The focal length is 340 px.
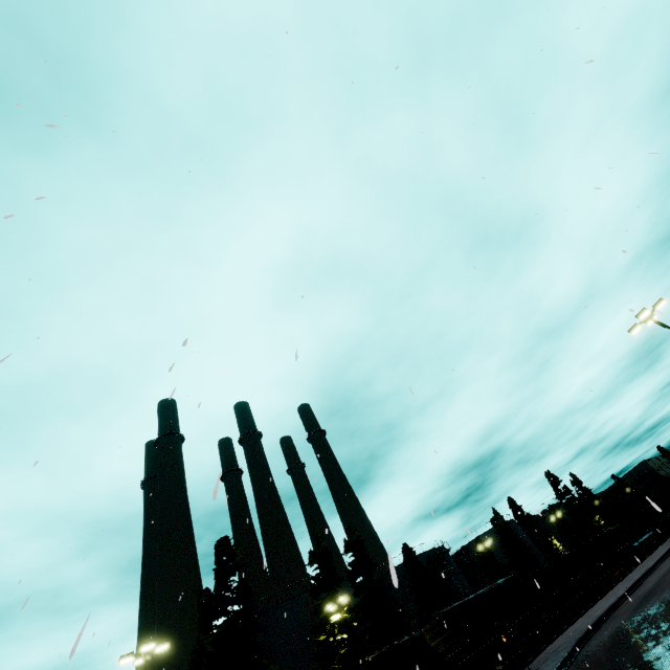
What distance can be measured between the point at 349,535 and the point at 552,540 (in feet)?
133

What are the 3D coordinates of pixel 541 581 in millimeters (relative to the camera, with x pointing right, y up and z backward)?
(20560, -24516, -33312)

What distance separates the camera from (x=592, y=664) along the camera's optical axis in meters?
15.9

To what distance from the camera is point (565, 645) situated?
72.5ft

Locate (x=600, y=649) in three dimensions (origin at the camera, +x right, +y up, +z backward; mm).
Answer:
(13752, -16302, -17359)

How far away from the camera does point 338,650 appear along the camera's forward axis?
2903 centimetres

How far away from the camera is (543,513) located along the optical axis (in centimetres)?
7312

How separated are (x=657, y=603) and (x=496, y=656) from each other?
12.6 meters

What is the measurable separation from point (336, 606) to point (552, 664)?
58.8 ft

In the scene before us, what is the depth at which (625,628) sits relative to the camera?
1800cm

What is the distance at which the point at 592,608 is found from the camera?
30.7 meters

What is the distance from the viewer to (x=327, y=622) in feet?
101

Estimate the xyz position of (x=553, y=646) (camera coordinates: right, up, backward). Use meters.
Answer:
(16.05, -22.91, -24.64)

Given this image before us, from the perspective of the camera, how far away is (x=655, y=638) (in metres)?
13.5

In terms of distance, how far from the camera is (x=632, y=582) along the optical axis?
29.5 m
